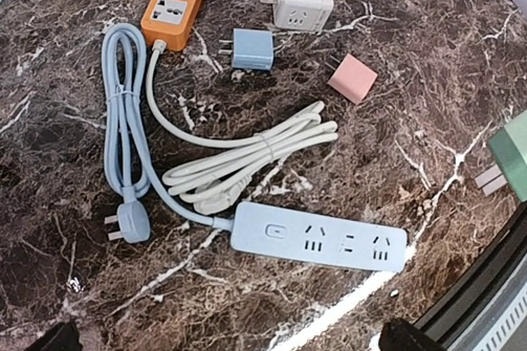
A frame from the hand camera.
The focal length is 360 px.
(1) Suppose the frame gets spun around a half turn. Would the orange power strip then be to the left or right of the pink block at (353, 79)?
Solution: Right.
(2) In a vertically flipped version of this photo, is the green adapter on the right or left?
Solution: Right.
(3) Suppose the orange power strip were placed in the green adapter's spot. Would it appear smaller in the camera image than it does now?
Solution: No.
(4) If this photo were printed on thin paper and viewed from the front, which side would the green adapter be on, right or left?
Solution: Right.
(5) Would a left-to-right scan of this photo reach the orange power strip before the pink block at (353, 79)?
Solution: Yes.
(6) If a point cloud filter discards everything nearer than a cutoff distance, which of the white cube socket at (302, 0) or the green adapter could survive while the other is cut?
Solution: The white cube socket.
